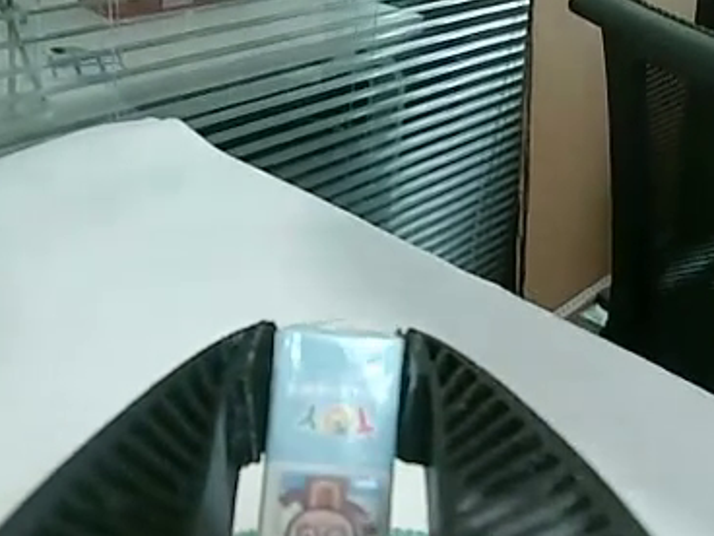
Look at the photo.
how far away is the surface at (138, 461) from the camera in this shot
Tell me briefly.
Somewhere near 104 mm.
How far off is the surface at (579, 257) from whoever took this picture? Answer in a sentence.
It's 1331 mm away.
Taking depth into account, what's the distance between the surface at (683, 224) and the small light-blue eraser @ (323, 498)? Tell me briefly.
512 mm or so.
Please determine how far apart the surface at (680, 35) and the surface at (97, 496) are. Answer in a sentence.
My estimate is 443 mm.
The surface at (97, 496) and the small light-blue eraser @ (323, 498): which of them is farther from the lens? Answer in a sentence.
It would be the small light-blue eraser @ (323, 498).
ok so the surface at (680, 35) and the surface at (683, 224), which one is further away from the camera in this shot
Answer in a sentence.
The more distant is the surface at (683, 224).
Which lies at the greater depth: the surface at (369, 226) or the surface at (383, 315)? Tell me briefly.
The surface at (369, 226), by depth.
